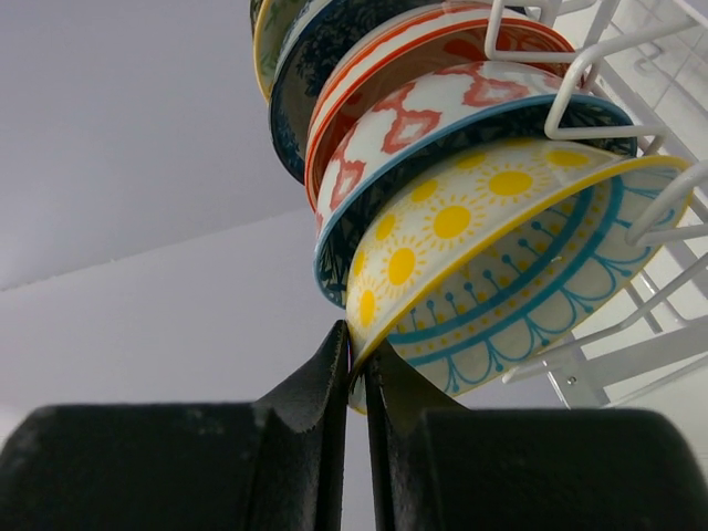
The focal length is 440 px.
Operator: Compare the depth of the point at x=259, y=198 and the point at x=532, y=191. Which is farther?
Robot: the point at x=259, y=198
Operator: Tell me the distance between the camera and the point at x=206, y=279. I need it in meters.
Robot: about 0.765 m
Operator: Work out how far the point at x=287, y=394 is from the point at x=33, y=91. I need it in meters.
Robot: about 0.599 m
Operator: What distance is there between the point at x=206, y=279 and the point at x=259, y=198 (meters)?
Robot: about 0.170 m
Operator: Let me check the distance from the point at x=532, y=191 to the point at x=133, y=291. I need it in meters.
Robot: about 0.793 m
